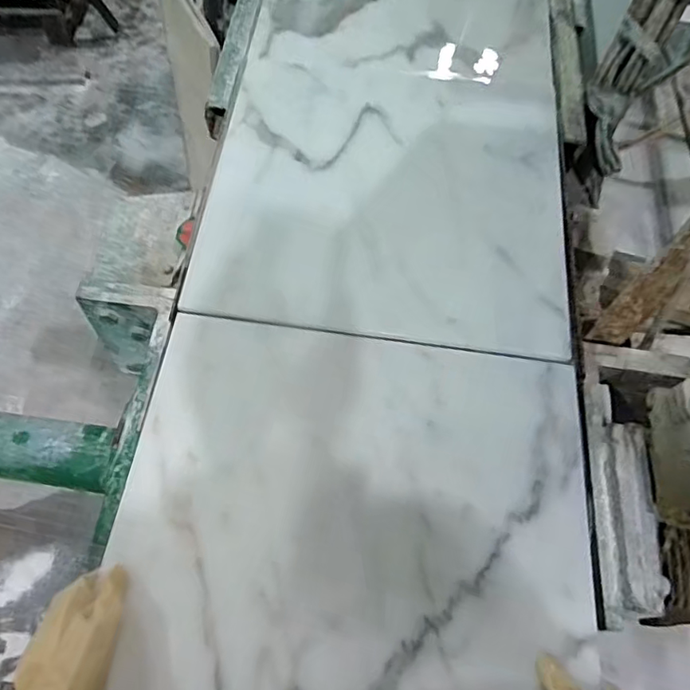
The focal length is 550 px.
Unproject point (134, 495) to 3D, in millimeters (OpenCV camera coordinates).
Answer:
(-207, 149, 512)

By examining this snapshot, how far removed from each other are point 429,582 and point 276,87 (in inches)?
27.90

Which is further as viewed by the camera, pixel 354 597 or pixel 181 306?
pixel 181 306

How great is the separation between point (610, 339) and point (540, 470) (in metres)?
0.269

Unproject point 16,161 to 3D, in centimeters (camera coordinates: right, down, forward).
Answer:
(-104.6, -58.3, 169.7)

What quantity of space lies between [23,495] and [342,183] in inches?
40.28

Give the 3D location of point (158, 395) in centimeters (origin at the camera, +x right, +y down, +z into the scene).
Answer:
(-20.2, 5.5, 57.6)

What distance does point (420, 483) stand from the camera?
559 mm

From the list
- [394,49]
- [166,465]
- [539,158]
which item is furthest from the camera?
[394,49]

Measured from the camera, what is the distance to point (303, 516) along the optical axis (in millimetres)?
526

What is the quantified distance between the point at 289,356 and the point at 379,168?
0.312 m

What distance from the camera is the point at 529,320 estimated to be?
670 mm

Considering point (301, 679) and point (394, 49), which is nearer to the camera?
point (301, 679)

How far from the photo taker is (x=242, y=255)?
68.0cm

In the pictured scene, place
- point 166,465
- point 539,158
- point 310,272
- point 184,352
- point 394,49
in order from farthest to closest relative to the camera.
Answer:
point 394,49 → point 539,158 → point 310,272 → point 184,352 → point 166,465

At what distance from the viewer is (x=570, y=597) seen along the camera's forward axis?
51.8 cm

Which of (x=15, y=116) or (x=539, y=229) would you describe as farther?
(x=15, y=116)

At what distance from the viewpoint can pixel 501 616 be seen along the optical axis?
50.0 centimetres

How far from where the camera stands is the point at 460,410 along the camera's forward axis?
60.5cm

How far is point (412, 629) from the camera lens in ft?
1.590

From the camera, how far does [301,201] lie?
2.424ft

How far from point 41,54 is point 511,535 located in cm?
223.1

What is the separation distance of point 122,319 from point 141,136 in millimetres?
1305
